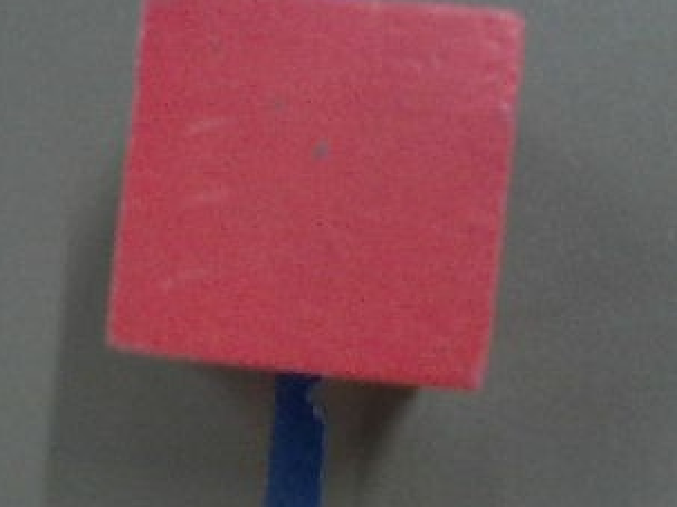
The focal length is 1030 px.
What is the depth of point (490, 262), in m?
0.135
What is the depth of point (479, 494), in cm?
18.5
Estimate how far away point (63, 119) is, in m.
0.190
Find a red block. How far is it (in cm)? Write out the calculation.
Pixel: (316, 199)
Edges: (128, 162), (503, 203)
Size in the image = sqrt((503 - 128)^2 + (203 - 162)^2) = 377 px
Physical size: about 5.0 cm
Distance from the camera = focal length * physical size / size in the image = 1030 * 5.0 / 377 = 13.7 cm
